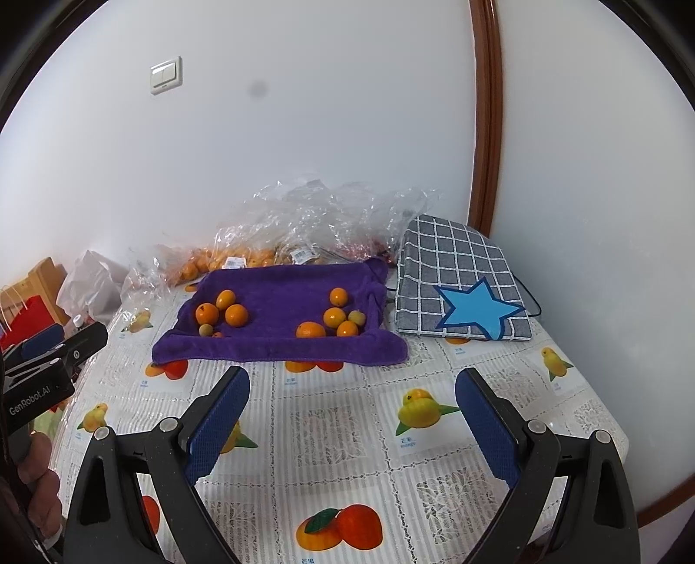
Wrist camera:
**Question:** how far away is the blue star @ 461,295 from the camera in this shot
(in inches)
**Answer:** 17.9

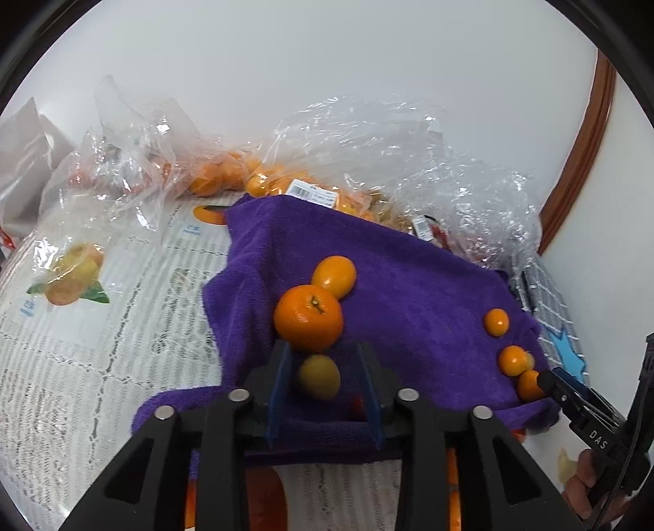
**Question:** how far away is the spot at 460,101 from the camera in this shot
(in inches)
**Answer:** 12.0

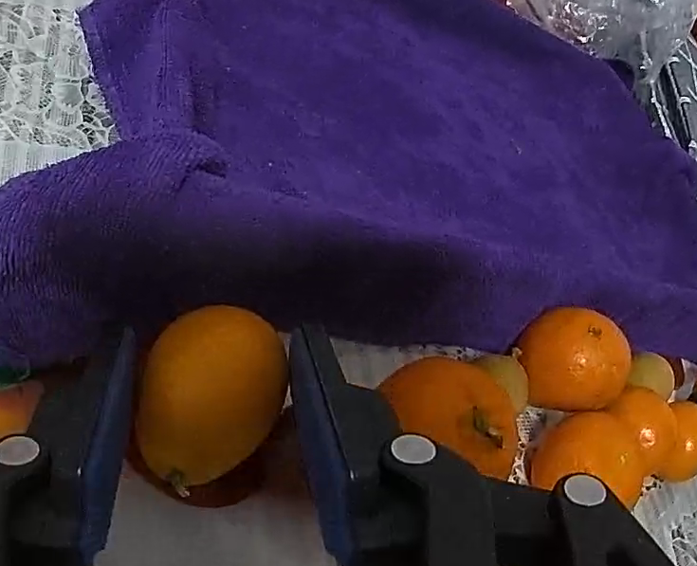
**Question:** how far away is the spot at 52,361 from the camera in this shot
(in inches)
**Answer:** 4.6

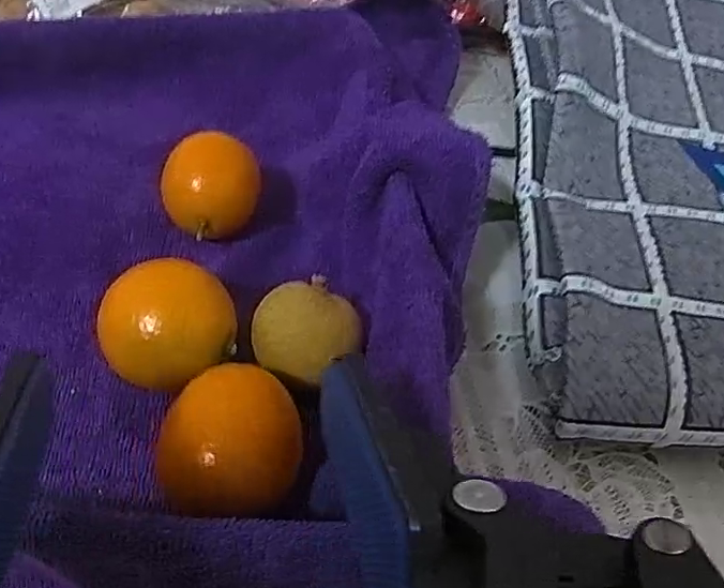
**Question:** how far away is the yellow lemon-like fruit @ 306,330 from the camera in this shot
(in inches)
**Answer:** 6.2

